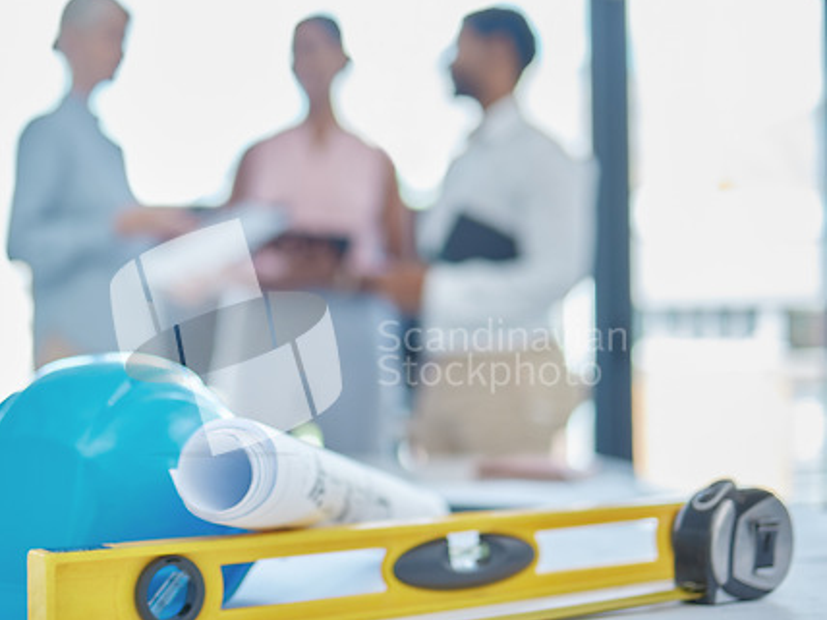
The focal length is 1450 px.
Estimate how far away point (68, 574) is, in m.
1.114
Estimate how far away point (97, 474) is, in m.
1.172
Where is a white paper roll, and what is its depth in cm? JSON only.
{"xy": [286, 481], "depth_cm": 114.8}
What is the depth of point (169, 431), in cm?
121.1
